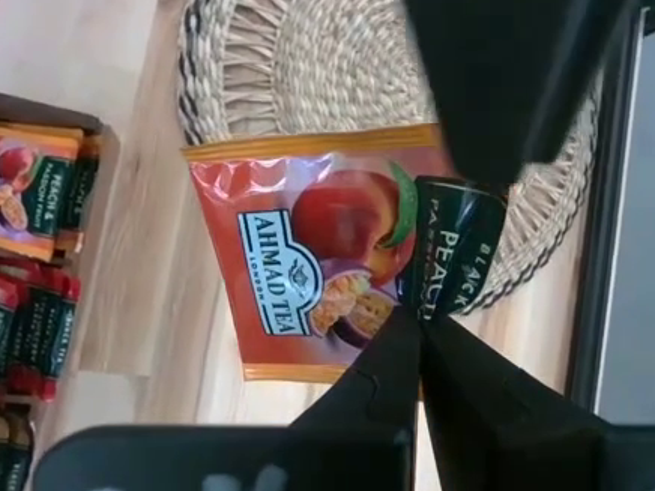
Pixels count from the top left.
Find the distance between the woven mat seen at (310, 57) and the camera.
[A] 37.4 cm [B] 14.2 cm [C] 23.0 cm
A

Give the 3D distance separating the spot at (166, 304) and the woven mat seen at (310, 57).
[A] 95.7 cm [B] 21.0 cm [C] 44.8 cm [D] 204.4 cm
B

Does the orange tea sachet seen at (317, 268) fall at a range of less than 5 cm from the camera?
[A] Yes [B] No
B

